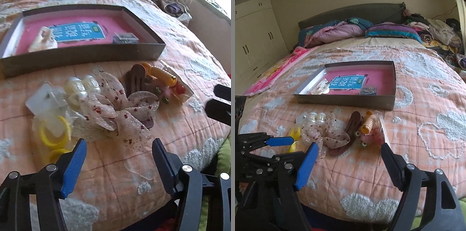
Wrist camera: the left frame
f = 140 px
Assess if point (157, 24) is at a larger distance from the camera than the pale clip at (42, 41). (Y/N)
Y.
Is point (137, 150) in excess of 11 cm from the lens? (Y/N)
Y.
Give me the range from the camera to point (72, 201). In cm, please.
That's 13 cm.
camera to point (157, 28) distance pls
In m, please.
0.36 m from the camera.
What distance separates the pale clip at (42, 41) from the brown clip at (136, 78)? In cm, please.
I'd say 17 cm.
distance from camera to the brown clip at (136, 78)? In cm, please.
That's 21 cm.
